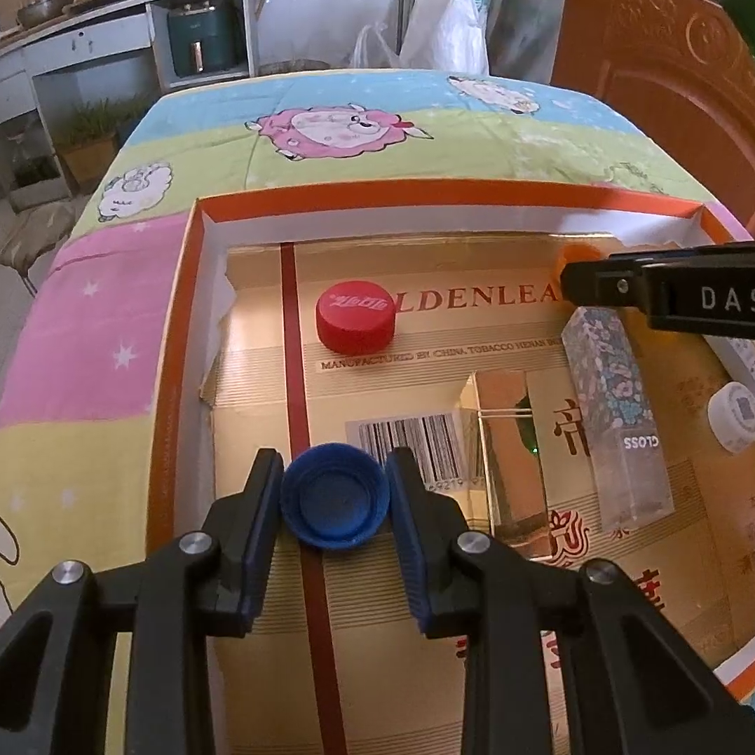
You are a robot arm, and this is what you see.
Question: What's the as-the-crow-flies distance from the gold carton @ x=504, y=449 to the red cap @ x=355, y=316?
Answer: about 0.069 m

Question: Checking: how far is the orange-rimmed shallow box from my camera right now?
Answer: about 0.130 m

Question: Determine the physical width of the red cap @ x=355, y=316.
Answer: about 0.029 m

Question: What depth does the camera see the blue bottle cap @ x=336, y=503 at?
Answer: about 0.110 m

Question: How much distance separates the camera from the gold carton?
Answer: about 0.113 m

